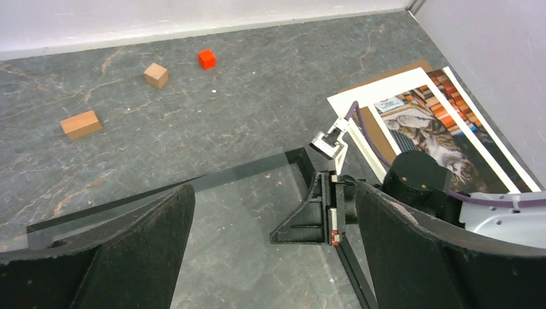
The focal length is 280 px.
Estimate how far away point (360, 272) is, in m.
0.46
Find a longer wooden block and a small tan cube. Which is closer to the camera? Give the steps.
Longer wooden block: at (82, 125), depth ~ 44.0 cm
Small tan cube: at (156, 74), depth ~ 50.2 cm
Depths: 44.0 < 50.2
Closer: longer wooden block
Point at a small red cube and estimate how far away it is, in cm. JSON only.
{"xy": [207, 59], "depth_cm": 55.0}
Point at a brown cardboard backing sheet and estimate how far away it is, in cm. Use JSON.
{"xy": [378, 138], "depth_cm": 58.5}
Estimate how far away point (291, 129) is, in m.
0.55
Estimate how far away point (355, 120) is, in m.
0.59
